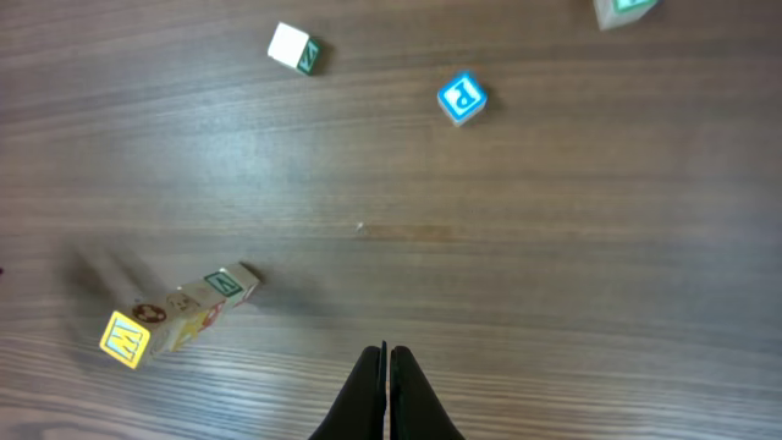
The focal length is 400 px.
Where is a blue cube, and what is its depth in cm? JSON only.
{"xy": [462, 95], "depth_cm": 32.2}
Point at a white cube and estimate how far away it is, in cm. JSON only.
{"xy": [295, 49], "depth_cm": 34.2}
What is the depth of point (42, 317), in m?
0.449
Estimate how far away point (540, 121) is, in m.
0.341
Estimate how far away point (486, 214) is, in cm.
35.5
